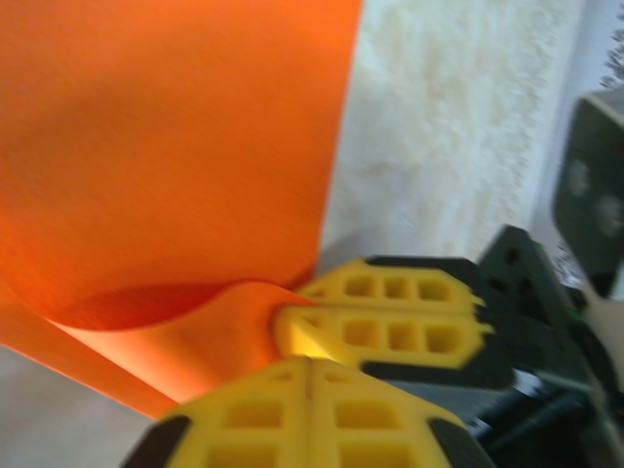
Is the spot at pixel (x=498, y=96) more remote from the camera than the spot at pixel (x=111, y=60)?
Yes.
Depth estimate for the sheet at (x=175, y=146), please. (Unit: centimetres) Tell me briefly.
Somewhere near 9.1cm.
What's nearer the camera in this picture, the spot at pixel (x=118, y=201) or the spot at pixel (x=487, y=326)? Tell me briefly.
The spot at pixel (x=118, y=201) is closest.
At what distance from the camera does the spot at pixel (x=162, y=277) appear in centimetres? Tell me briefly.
It's 9.6cm away.
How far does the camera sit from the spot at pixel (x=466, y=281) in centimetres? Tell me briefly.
Roughly 12.8cm.
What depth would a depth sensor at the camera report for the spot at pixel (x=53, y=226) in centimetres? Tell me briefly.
Its depth is about 7.5cm.
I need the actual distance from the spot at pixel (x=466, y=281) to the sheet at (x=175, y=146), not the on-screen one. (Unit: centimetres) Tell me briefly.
About 10.0cm, straight-line.
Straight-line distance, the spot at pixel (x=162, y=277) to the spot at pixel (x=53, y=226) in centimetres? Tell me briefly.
~2.8cm
